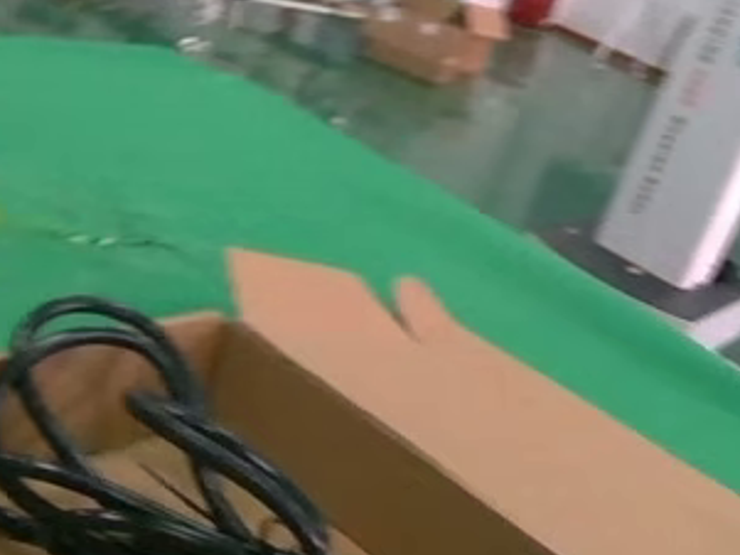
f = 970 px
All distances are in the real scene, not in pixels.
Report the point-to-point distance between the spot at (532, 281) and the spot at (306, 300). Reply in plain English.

The distance from the spot at (532, 281) to the spot at (306, 300) is 28.7 centimeters.

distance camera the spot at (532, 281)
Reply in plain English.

The picture puts the spot at (532, 281) at a depth of 73.0 centimeters.

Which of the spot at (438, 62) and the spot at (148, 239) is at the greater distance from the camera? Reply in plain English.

Comparing the spot at (438, 62) with the spot at (148, 239), the object at greater depth is the spot at (438, 62).

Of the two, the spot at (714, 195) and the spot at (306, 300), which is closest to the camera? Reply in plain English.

Comparing how far the spot at (714, 195) and the spot at (306, 300) are from the camera, the nearer is the spot at (306, 300).

